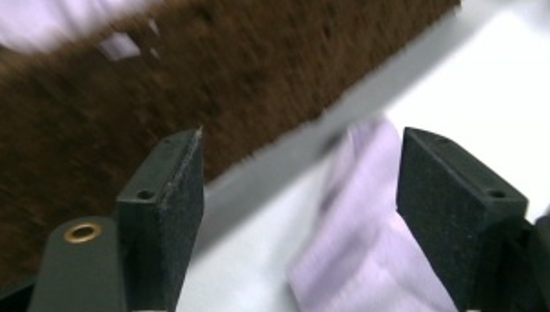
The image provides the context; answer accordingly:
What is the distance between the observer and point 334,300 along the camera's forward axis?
177mm

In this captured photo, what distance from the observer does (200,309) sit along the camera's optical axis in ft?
0.58

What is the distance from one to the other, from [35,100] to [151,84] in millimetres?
37

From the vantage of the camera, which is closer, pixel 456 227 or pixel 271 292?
pixel 456 227

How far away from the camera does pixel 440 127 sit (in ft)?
0.85

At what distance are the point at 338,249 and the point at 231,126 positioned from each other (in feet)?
0.26

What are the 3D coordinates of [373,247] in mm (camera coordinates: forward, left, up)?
(192, -46, -43)

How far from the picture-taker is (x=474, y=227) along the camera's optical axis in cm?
7.3

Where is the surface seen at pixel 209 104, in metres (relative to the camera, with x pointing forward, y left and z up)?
(0.159, 0.027, 0.021)

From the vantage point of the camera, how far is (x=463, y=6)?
0.34 meters

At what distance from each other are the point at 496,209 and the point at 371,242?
0.424 ft

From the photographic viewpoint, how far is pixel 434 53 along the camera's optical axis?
0.986 ft

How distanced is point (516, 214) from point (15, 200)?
0.13 m

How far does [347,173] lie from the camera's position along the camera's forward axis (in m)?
0.22

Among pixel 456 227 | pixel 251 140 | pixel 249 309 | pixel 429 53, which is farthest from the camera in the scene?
pixel 429 53

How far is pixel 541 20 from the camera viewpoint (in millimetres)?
341
